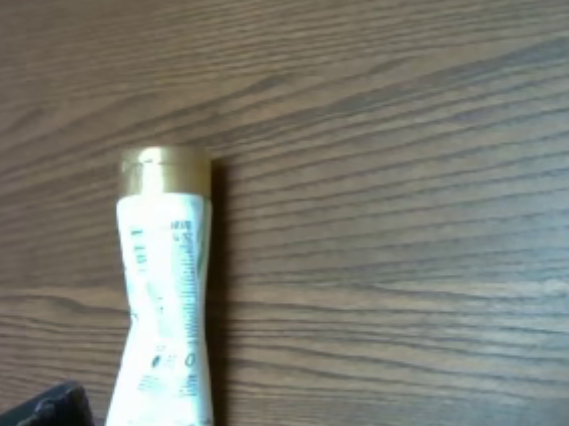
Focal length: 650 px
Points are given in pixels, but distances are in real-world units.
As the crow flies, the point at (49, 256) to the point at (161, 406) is 15 cm.
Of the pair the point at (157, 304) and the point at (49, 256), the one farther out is the point at (49, 256).
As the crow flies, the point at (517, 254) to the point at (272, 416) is 15 cm.
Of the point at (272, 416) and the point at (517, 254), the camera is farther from the point at (272, 416).
